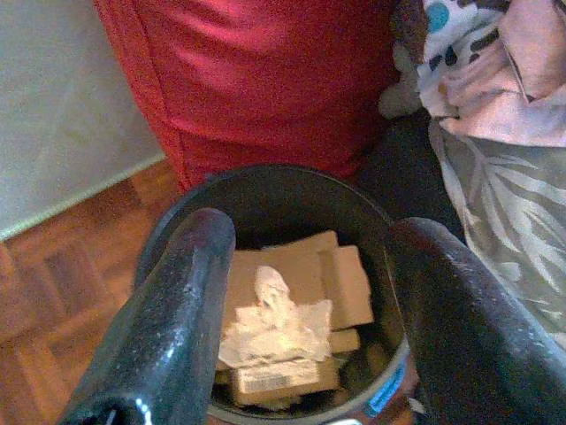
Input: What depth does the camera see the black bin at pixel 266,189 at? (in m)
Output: About 0.503 m from the camera.
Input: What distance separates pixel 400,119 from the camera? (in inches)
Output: I'd say 21.6 in.
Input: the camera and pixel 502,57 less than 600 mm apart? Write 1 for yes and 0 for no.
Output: 1
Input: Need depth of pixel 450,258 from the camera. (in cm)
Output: It's roughly 7.5 cm from the lens.
